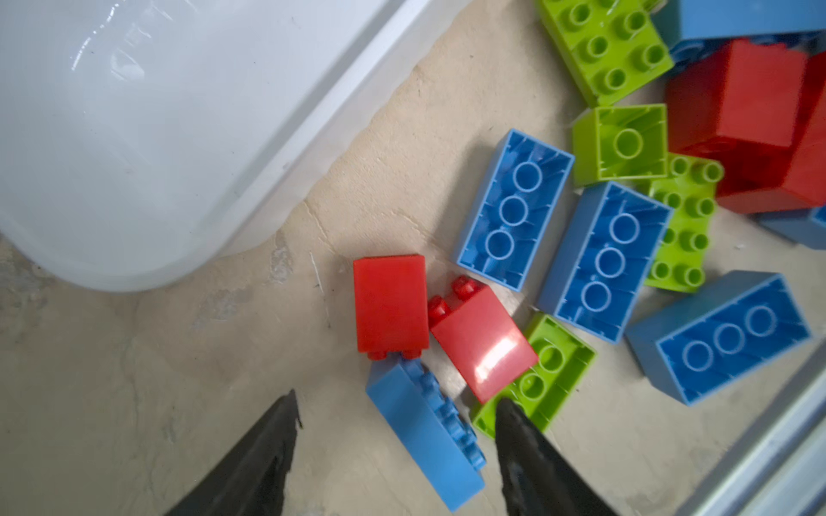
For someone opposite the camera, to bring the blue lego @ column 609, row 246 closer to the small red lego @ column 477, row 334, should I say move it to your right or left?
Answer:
right
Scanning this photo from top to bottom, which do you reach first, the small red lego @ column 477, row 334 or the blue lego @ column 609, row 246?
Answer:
the blue lego
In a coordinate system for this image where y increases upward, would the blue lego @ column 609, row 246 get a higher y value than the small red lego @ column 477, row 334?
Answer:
yes
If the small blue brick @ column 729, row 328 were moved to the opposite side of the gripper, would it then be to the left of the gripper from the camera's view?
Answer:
yes
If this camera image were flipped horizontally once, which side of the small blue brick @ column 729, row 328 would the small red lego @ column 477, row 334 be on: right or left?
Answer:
right
